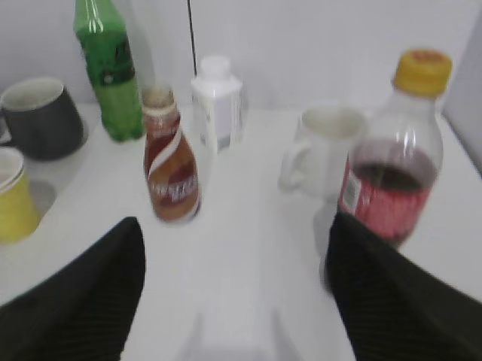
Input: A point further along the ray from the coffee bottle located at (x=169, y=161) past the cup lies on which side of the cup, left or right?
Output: right
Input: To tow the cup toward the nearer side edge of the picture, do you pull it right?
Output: yes
